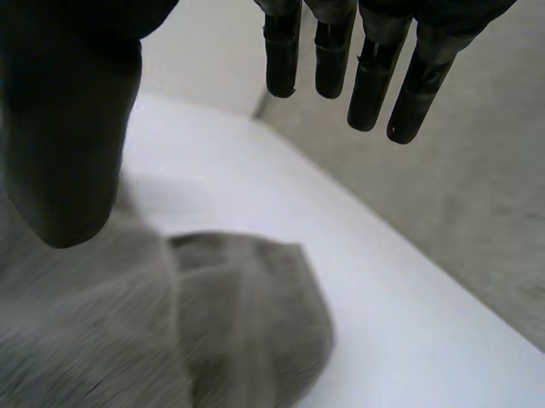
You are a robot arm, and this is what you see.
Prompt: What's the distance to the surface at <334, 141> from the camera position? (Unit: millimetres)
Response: ~815 millimetres

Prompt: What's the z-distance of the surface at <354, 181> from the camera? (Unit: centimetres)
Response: ~78 centimetres

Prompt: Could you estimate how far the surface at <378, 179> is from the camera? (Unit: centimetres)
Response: ~73 centimetres

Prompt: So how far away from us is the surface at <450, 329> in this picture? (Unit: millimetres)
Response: ~461 millimetres

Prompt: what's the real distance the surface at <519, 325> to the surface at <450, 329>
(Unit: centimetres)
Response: ~19 centimetres

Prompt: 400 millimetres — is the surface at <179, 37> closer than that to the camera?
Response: no

